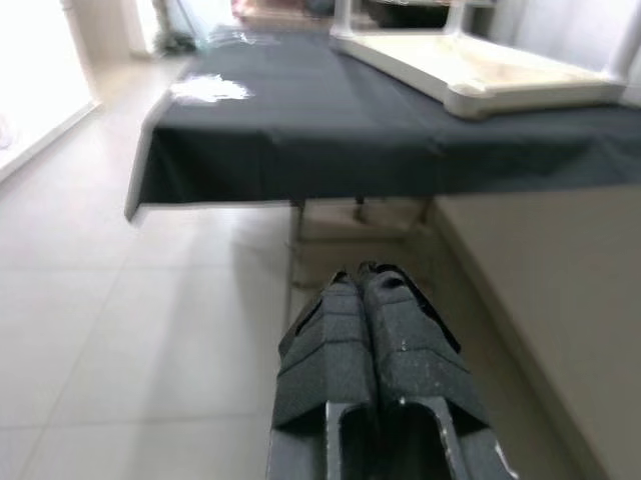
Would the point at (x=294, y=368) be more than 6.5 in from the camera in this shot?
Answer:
No.
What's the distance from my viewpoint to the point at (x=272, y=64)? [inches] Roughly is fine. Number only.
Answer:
35
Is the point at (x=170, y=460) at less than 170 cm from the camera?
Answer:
Yes.
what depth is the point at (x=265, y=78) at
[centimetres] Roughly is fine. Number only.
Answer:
78
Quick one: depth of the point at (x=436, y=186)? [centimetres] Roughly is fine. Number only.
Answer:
55
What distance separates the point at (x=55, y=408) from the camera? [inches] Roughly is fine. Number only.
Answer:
38
